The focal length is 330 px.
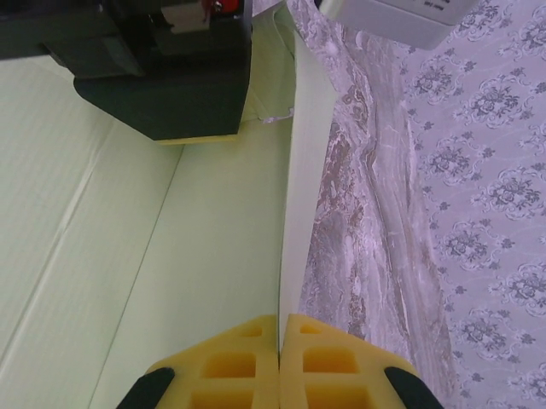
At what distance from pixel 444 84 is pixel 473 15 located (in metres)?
0.087

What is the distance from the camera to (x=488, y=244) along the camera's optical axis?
0.424 m

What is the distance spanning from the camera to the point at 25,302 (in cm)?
12.0

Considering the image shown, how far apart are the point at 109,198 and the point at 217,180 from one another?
0.046 m

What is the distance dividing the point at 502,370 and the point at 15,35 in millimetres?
548

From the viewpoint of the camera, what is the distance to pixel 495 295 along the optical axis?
42.1 cm

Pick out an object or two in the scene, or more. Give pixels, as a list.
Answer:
- paper box [299, 170]

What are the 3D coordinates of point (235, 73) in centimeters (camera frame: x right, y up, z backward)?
(-1.1, 3.7, -9.3)

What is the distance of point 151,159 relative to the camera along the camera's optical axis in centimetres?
14.9

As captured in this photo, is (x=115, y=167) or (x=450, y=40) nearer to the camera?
(x=115, y=167)

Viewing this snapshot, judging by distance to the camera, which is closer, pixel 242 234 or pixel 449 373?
pixel 242 234

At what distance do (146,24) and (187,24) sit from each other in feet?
0.033

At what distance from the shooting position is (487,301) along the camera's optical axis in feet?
1.398

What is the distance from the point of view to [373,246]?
1.131 ft

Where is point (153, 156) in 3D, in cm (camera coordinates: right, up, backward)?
(-5.4, 2.2, -14.9)

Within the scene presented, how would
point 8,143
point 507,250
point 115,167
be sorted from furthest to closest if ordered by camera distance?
point 507,250, point 115,167, point 8,143

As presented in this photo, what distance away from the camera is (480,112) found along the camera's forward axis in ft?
1.386

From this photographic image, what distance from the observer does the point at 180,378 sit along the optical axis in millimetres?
61
